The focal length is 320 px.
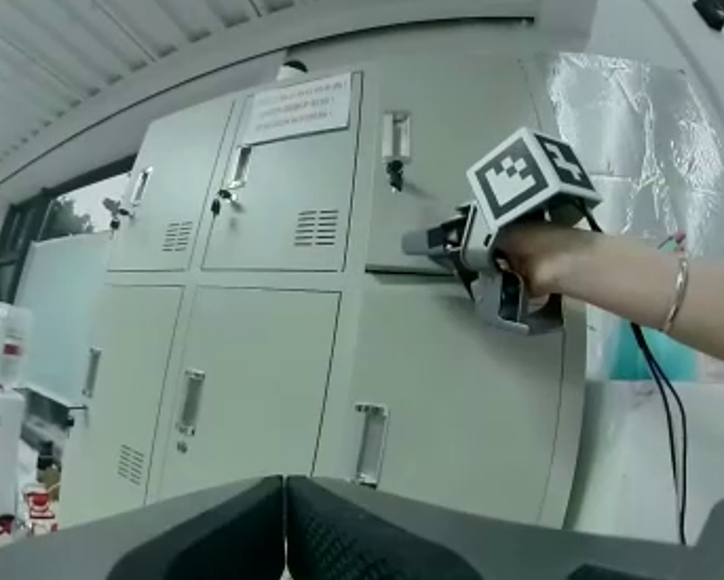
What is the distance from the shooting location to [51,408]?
1614 mm

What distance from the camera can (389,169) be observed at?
0.497 m

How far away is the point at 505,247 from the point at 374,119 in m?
0.387

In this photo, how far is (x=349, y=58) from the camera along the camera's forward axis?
1325 millimetres

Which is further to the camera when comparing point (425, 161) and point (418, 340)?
point (425, 161)

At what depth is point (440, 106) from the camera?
530mm

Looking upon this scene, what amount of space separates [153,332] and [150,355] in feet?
0.147

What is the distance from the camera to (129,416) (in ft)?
1.517

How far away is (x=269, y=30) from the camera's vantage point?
1368 millimetres

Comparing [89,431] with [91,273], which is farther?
[91,273]

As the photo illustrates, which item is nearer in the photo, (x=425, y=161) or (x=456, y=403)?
(x=456, y=403)

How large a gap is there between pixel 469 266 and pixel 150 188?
0.701 m

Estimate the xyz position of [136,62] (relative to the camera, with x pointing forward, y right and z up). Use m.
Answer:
(1.491, -1.324, 1.521)

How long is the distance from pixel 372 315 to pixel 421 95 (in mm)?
406

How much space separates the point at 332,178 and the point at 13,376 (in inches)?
79.46

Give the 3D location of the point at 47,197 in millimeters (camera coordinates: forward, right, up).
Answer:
(2243, -3120, 1077)

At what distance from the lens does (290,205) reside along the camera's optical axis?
521 mm

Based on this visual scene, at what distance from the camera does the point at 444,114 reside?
0.522 meters

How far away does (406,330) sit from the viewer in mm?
423

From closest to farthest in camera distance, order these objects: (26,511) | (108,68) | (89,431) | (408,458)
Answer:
(408,458), (89,431), (26,511), (108,68)

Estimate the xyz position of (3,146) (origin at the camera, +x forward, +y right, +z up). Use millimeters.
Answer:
(1811, -3407, 1609)

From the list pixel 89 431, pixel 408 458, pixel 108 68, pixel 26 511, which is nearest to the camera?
pixel 408 458

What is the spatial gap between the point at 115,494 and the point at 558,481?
73.4 cm
